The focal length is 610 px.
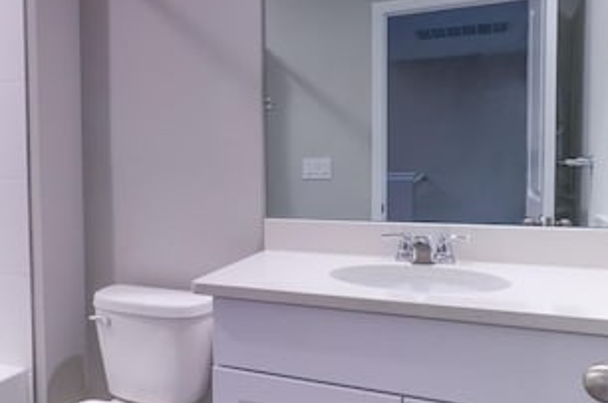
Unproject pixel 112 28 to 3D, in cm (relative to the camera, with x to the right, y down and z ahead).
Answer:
(-69, -63, 212)

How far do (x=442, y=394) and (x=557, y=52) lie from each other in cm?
94

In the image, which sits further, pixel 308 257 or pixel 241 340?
pixel 308 257

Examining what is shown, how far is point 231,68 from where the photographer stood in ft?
6.57

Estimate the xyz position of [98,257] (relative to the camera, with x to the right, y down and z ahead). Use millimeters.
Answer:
(-772, 209, 2186)

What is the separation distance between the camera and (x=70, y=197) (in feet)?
6.89

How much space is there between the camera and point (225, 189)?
6.66ft

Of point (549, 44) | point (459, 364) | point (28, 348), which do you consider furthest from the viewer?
point (28, 348)

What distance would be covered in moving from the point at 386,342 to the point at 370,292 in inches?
4.2

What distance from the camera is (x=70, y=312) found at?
2121 millimetres

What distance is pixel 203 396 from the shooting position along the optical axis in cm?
200

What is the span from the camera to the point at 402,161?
1.88 meters

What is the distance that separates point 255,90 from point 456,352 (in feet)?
3.47

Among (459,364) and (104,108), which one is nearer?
(459,364)

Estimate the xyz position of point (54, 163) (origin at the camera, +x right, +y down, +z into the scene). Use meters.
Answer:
(-0.87, -0.13, 2.02)

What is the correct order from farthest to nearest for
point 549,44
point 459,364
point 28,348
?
point 28,348, point 549,44, point 459,364

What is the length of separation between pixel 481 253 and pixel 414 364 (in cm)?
59

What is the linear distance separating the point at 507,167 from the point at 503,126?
0.11 metres

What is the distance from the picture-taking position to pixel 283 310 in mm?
1388

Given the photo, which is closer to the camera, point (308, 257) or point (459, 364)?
point (459, 364)

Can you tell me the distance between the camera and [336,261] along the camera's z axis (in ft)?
5.97

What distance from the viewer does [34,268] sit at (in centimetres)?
200

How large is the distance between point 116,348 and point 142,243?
0.41 meters
